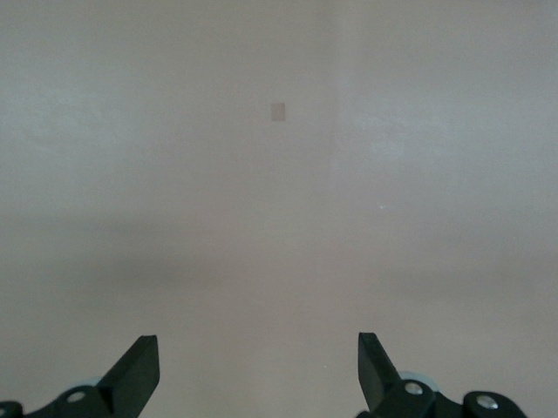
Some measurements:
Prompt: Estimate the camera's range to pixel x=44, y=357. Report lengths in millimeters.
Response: Roughly 603 mm from the viewpoint.

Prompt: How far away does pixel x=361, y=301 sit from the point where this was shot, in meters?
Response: 0.622 m or so.

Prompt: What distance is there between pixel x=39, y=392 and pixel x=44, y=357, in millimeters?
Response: I get 68 mm.

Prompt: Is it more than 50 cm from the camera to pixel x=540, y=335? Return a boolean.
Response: True

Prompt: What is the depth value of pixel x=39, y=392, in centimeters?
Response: Approximately 61.0 cm.

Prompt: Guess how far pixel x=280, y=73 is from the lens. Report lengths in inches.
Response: That's 22.0 in.

